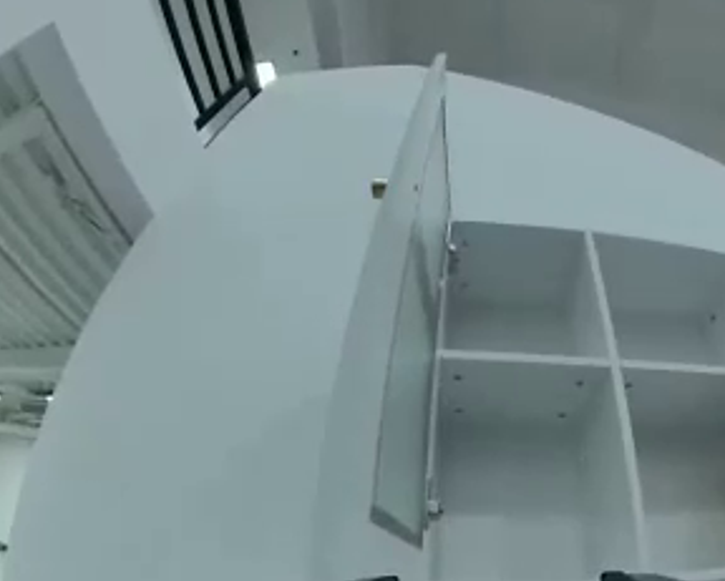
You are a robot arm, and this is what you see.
viewer distance to the point at (449, 501) - 2.0ft
3D distance between the point at (270, 137) and the point at (663, 69) - 11.2ft
the point at (663, 69) observed depth - 8.9ft
sensor-to-point at (670, 494) distance - 1.6ft
viewer distance to the point at (270, 137) - 6.0ft
sensor-to-point at (610, 391) distance - 1.5ft
d_depth(the point at (545, 76), the point at (585, 149)) - 6.1ft
